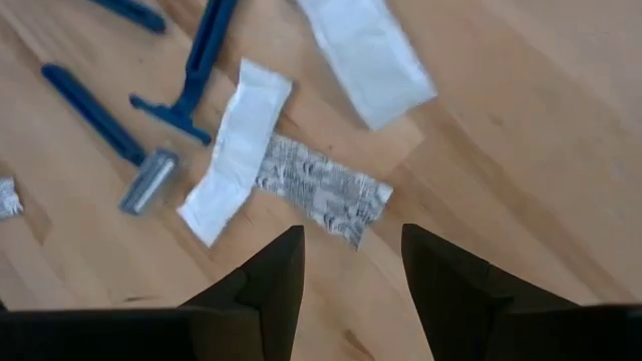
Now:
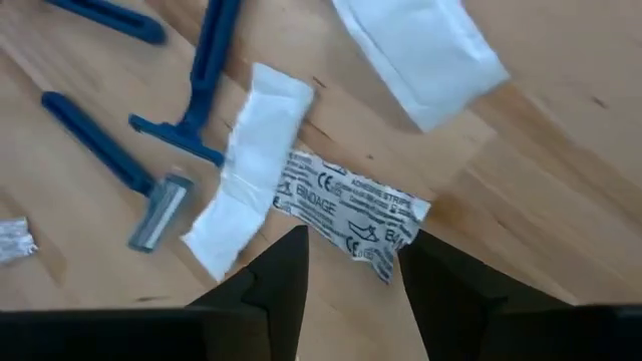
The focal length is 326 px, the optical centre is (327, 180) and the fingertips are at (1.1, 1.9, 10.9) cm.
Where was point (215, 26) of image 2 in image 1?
[212, 23]
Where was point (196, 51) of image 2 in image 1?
[192, 44]
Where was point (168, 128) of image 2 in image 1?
[163, 109]
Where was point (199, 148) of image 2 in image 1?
[190, 129]
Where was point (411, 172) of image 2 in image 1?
[363, 163]
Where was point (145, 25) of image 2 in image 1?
[148, 16]
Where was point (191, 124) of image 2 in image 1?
[184, 108]
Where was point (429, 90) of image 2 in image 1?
[378, 99]
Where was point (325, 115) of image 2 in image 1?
[298, 110]
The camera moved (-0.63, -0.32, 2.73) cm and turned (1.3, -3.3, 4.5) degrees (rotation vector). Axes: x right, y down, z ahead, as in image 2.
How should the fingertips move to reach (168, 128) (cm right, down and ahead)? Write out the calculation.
In image 1: (163, 109)
Lens distortion: small
With the camera's turn undone = (163, 109) rotated by (-1.3, 3.3, -4.5) degrees = (182, 130)
Shift in x = 182 − 168 = 14 px
Pixels from centre = 182 − 327 = -145 px
Depth = (focal length × move right − pixels from centre × move ahead) / shift = (326 × (-0.63) − (-145) × 2.73) / 14 = (-205.38 − (-395.85)) / 14 = 190.47 / 14 = 13.6 cm
Right of the camera = (x − centre x) × depth / focal length = (168 − 327) × 13.6 / 326 = -6.6 cm
Down from the camera = (y − centre y) × depth / focal length = (128 − 180) × 13.6 / 326 = -2.2 cm
Offset = (right, down, depth) − fingertips = (-6.6, -2.2, 13.6) − (1.1, 1.9, 10.9) = (-7.7, -4.1, 2.7) cm
Between the fingers? no
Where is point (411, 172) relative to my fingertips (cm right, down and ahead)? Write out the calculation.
In image 1: (363, 163)
Lens distortion: small
With the camera's turn undone = (363, 163) rotated by (-1.3, 3.3, -4.5) degrees = (381, 167)
Shift in x = 381 − 411 = -30 px
Pixels from centre = 381 − 327 = 54 px
Depth = (focal length × move right − pixels from centre × move ahead) / shift = (326 × (-0.63) − 54 × 2.73) / (-30) = (-205.38 − 147.42) / (-30) = -352.8 / (-30) = 11.8 cm
Right of the camera = (x − centre x) × depth / focal length = (411 − 327) × 11.8 / 326 = 3.0 cm
Down from the camera = (y − centre y) × depth / focal length = (172 − 180) × 11.8 / 326 = -0.3 cm
Offset = (right, down, depth) − fingertips = (3.0, -0.3, 11.8) − (1.1, 1.9, 10.9) = (1.9, -2.2, 0.9) cm
Between the fingers? maybe
